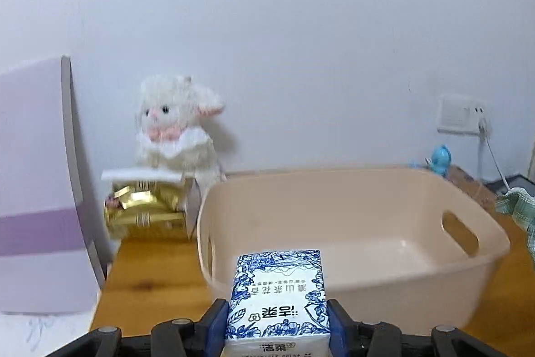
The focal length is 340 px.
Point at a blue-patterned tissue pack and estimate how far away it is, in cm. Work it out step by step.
Location: (278, 302)
Edges: (229, 309), (326, 306)
Apparent size = √((326 − 229)² + (309 − 306)²) = 97 px
True size ≈ 4.0 cm
Distance = focal length × true size ÷ apparent size = 340 × 4.0 ÷ 97 = 14.0 cm
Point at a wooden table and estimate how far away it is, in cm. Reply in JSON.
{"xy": [150, 284], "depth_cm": 40.4}
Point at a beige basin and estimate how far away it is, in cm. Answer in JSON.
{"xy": [368, 220], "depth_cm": 45.6}
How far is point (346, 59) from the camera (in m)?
0.600
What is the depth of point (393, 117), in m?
0.677
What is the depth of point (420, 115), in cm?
68.2
